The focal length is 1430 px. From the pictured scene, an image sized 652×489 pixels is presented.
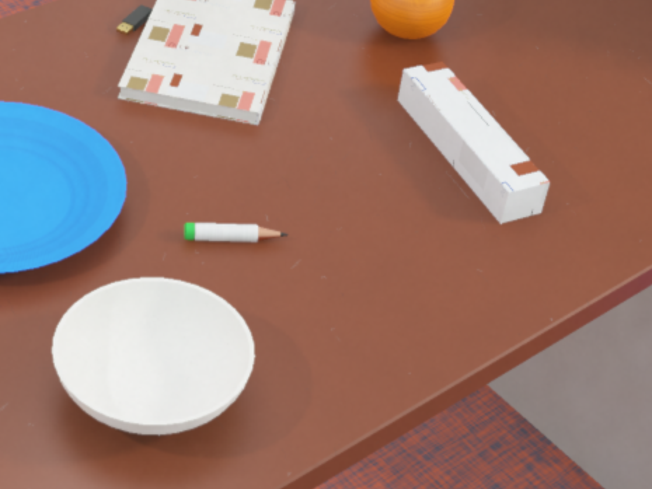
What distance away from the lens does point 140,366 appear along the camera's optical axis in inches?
42.22

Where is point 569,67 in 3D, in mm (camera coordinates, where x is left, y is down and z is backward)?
(-245, -177, -1442)

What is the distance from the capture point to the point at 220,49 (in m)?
1.369

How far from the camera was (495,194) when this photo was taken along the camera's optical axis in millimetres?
1246

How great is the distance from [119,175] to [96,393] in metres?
0.232

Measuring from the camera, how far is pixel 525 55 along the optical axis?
4.753 ft

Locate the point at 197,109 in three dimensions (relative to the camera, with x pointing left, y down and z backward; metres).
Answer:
(0.119, -0.124, -1.315)

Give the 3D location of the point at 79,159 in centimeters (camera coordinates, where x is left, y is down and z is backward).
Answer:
(21.3, -7.4, -123.0)

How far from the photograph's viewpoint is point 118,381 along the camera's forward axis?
1.058 meters

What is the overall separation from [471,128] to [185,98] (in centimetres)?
26.1

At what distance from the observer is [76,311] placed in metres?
1.058

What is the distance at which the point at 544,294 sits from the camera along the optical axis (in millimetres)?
1190

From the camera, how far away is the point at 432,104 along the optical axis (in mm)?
1308

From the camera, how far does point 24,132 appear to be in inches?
49.12
